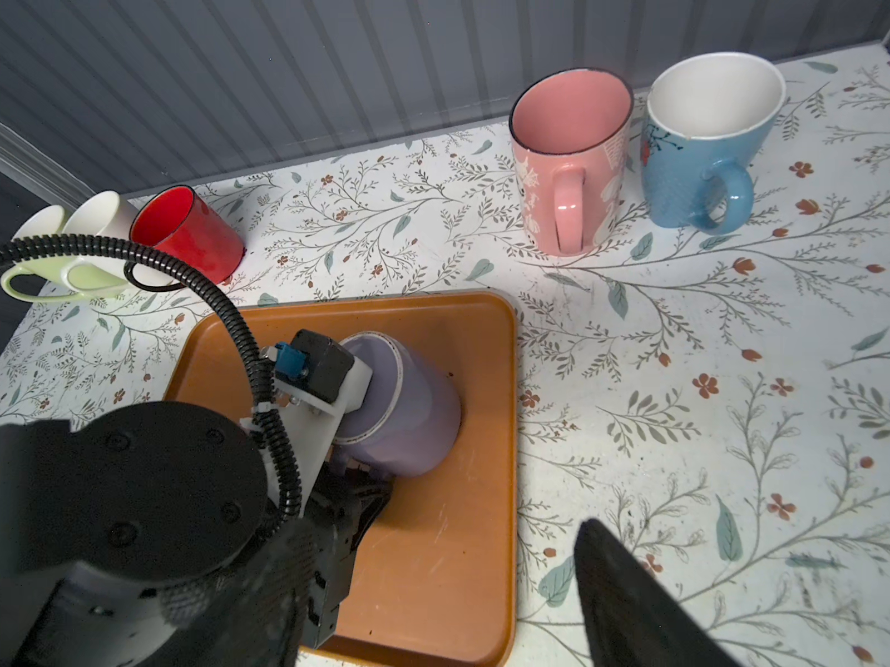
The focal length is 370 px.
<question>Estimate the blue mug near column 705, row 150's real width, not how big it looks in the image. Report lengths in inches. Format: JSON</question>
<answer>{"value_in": 2.9}</answer>
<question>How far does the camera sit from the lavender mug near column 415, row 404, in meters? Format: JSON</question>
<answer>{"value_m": 0.252}</answer>
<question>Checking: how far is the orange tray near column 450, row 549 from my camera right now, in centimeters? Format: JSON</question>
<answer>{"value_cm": 27.3}</answer>
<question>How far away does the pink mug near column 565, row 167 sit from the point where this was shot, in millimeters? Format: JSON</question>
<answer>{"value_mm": 258}</answer>
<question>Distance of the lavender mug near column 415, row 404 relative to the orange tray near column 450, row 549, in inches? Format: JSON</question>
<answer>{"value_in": 4.3}</answer>
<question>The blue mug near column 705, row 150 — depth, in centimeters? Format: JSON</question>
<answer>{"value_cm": 24.9}</answer>
